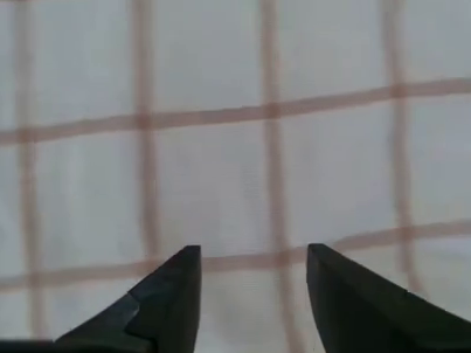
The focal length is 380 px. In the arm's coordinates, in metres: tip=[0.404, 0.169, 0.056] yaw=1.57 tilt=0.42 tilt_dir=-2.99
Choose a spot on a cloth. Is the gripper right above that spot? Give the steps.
Cloth: at (255, 132)
Going straight down, the gripper lands at: (252, 253)
Offset right in the picture ≈ 0.002 m
Offset up in the picture ≈ 0.055 m
Picture right, in the arm's axes = (cos(yaw), sin(yaw)) = (cos(1.57), sin(1.57)) = (0.001, 1.000)
Picture up, in the arm's axes = (-sin(yaw), cos(yaw)) = (-1.000, 0.001)
Move = offset right · picture right + offset up · picture up = 0.002 · (0.001, 1.000) + 0.055 · (-1.000, 0.001) = (-0.055, 0.002) m
Target = tip + move = (0.404, 0.169) + (-0.055, 0.002) = (0.349, 0.171) m
Length of the move = √((-0.055)² + 0.002²) = 0.055 m
Lined up (within 0.02 m)? 0.055 ≥ 0.02, so no
